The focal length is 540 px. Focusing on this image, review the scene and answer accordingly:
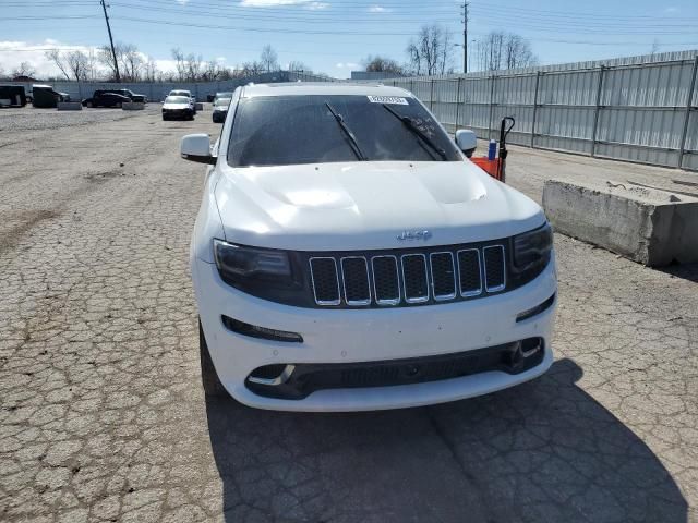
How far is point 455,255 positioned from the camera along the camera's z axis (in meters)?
2.55

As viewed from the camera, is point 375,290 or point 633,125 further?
point 633,125

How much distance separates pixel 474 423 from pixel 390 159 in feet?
5.87

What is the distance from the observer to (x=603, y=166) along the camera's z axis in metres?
14.7

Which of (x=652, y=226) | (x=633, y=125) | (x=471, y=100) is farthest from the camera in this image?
(x=471, y=100)

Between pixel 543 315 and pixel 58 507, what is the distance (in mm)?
2436

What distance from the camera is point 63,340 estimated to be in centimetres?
394

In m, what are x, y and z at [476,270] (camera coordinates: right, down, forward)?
(0.60, 0.04, 2.58)

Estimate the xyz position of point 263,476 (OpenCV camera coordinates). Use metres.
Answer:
(-0.41, 1.02, 2.58)

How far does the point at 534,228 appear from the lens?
2830mm

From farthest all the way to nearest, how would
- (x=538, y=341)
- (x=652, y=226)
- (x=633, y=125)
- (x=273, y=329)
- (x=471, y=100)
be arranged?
(x=471, y=100)
(x=633, y=125)
(x=652, y=226)
(x=538, y=341)
(x=273, y=329)

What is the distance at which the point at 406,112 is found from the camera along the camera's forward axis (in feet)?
13.9

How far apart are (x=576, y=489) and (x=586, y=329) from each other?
1.94 meters

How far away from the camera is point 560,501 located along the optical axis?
243cm

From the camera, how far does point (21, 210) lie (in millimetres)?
8242

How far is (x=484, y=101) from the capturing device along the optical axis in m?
21.9

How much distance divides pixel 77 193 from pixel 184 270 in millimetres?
5586

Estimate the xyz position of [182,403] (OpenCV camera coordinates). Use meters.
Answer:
(-0.97, 0.83, 3.16)

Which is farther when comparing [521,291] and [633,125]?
[633,125]

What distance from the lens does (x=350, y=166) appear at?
3.46 m

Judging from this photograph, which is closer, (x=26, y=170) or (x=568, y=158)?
(x=26, y=170)

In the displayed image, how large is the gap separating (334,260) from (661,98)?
14561mm

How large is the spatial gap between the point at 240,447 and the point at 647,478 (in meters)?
1.98
